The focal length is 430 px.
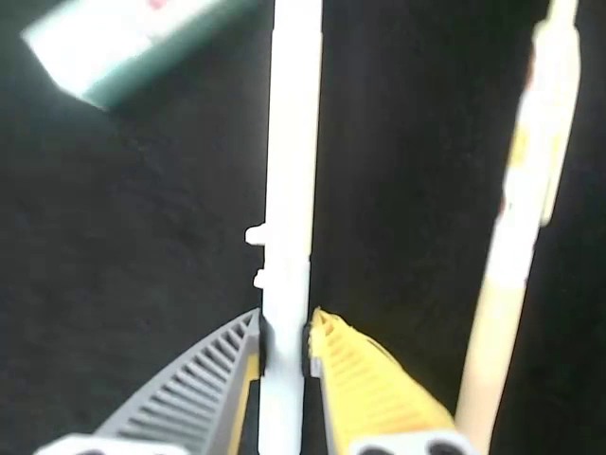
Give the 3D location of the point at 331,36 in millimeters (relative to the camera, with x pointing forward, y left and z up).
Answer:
(132, -12, 57)

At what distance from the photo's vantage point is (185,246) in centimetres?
13.8

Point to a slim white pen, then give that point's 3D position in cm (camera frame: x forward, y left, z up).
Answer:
(292, 170), at (12.1, 0.0, 1.5)

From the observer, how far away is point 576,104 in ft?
0.435

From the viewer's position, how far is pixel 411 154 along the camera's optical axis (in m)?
0.134

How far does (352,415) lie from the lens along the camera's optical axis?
0.091 m

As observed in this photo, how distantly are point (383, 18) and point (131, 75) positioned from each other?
0.257 feet

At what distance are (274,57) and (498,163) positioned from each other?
0.077 m

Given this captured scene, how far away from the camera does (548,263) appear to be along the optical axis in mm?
141

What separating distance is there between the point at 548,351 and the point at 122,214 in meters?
0.148

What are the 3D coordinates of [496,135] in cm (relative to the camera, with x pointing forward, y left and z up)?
(13.4, -6.3, 2.7)

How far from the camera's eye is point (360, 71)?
131mm

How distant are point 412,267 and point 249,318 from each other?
0.182ft

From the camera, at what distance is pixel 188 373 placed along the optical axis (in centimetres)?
9.8

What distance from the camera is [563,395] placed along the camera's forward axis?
0.149m
